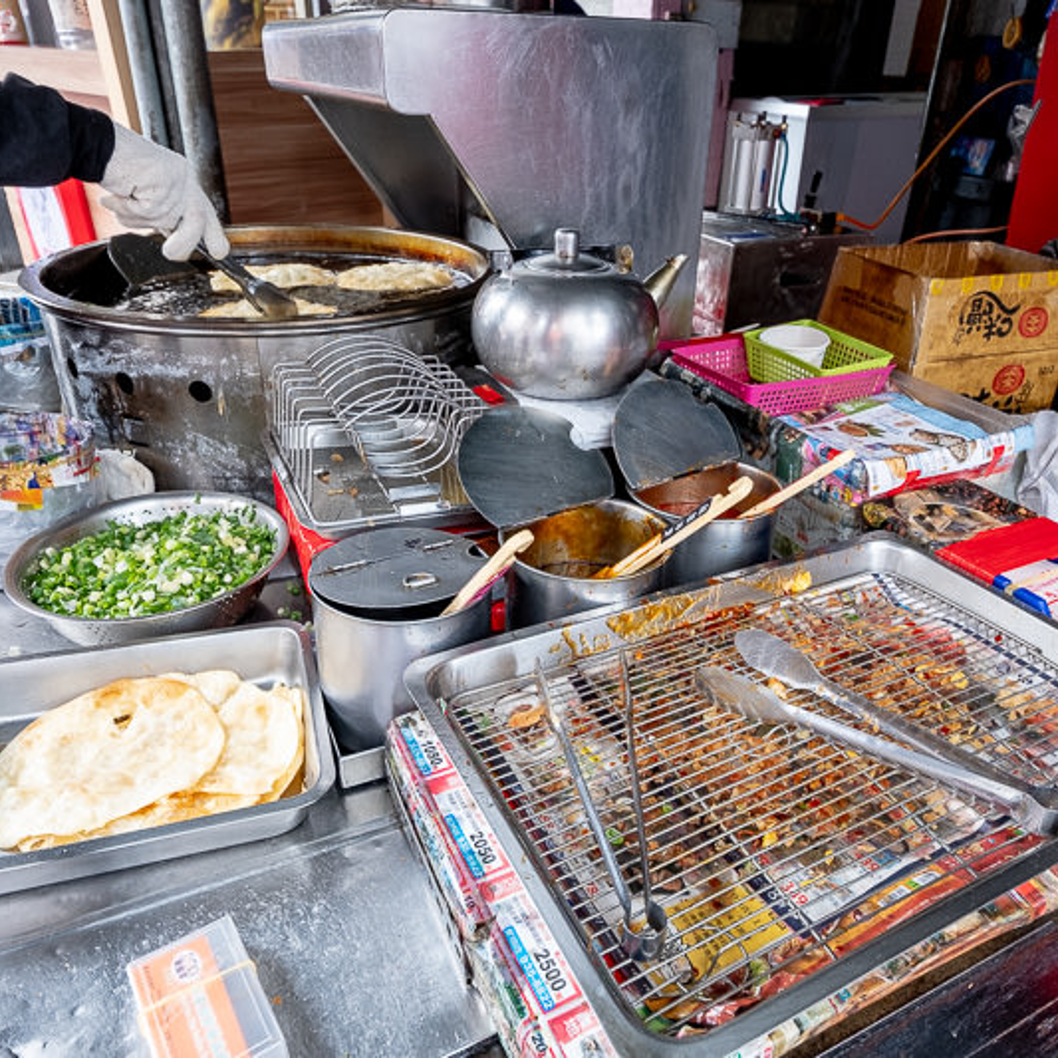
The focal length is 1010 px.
A ruler laid along the stainless steel pot at (225, 360) would read about 0.482 m.
In this photo, of the cardboard box at (961, 316) and the metal tongs at (892, 725), the more distant one is the cardboard box.
Seen from the camera, the stainless steel pot at (225, 360) lies at a depth of 1.060 m.
